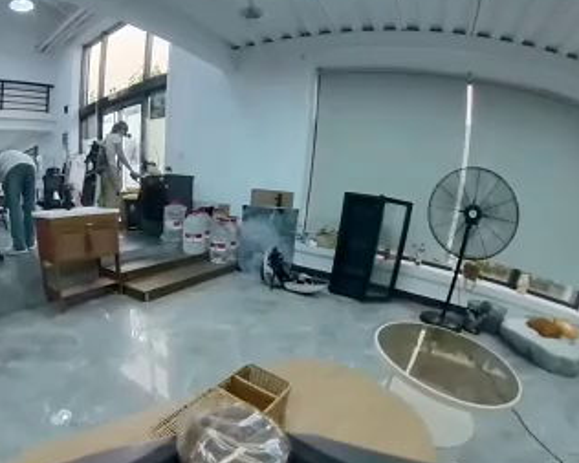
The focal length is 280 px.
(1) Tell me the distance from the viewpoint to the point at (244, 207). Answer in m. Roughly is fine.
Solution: 3.44
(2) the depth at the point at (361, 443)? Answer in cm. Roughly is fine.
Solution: 52
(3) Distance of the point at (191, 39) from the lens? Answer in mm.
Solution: 3177
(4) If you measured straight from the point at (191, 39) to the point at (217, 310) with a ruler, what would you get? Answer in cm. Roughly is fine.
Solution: 335
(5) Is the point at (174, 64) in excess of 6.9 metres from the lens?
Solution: No
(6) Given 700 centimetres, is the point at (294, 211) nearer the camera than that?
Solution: Yes
